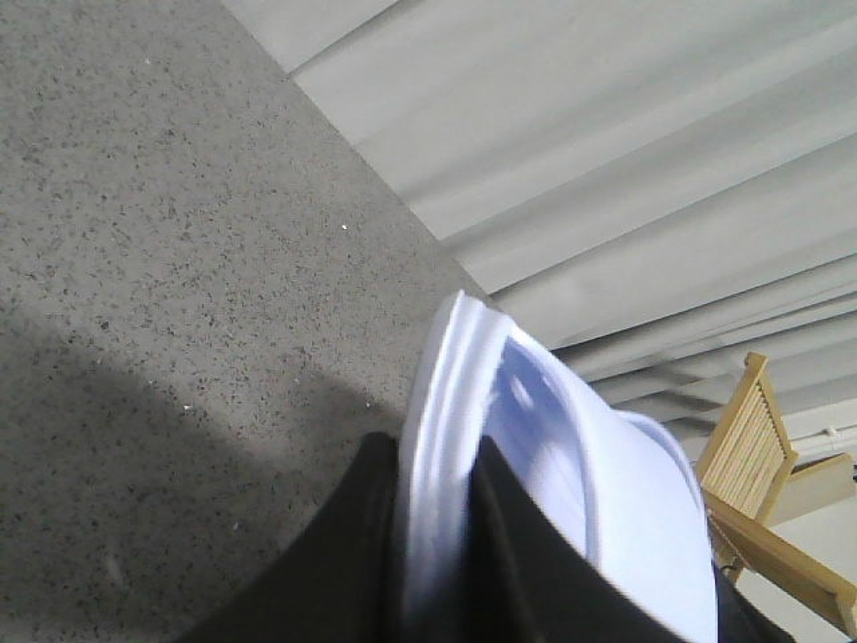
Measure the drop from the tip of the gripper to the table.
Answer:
19.5 centimeters
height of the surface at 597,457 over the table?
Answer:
21.5 centimeters
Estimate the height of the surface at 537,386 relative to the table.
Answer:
20.5 centimeters
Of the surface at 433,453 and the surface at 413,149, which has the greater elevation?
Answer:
the surface at 433,453
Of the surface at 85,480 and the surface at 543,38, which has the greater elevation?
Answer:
the surface at 543,38
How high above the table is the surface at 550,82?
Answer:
17.9 centimeters
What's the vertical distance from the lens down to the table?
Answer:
25.1 centimeters
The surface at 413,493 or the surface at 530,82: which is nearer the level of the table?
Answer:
the surface at 530,82
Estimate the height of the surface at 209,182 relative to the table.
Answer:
0.0 centimeters
